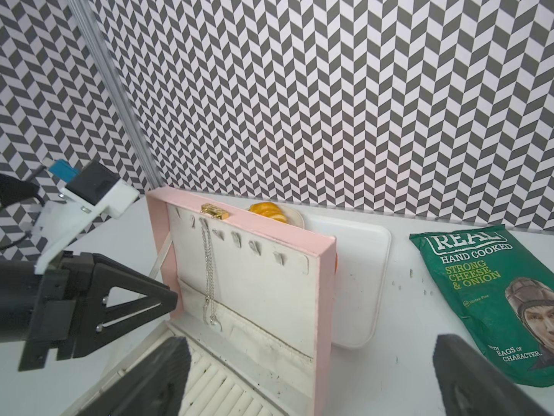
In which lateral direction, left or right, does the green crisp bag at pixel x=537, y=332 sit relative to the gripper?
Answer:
right
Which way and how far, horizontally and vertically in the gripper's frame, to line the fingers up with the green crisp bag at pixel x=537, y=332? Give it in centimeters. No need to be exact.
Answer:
right 30 centimeters, down 20 centimeters
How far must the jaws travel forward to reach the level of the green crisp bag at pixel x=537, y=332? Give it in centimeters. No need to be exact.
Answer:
about 16 centimeters
